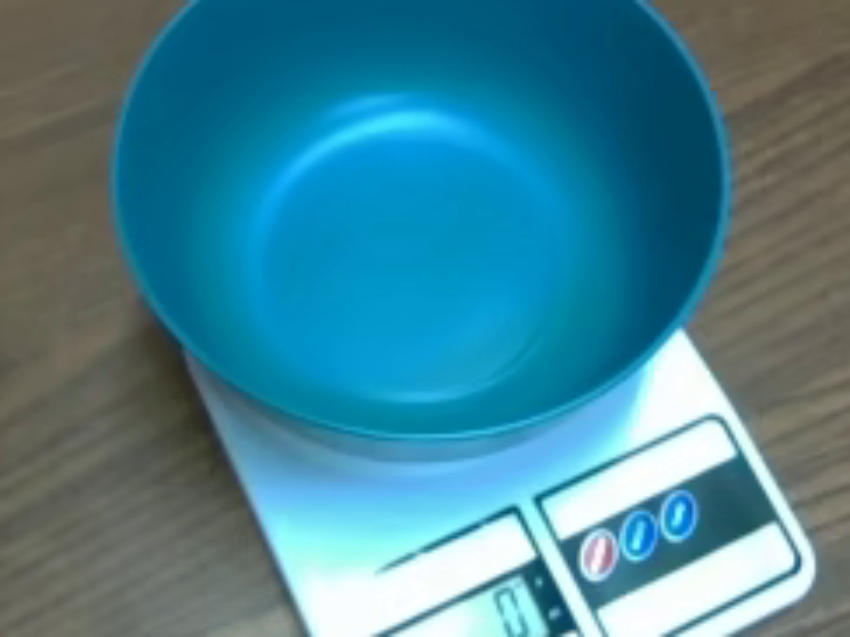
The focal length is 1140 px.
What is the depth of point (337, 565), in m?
0.34
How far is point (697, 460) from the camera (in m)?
0.36
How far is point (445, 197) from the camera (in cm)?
37.7
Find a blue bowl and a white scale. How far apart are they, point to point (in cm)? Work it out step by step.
Blue bowl: at (425, 173), depth ≈ 37.9 cm
White scale: at (508, 575), depth ≈ 34.5 cm
Offset in the image plane ≈ 13.0 cm
Depth offset = 37.9 - 34.5 = 3.4 cm
Distance = sqrt(offset in the image plane^2 + depth offset^2) = sqrt(13.0^2 + 3.4^2) = 13.4 cm
